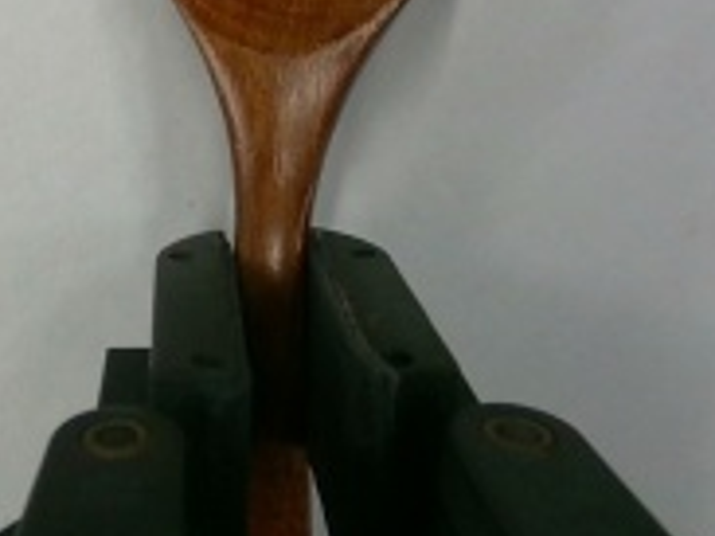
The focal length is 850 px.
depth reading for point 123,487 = 60 millimetres
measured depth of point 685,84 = 125 millimetres
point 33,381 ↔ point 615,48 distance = 91 millimetres
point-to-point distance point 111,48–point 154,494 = 69 millimetres
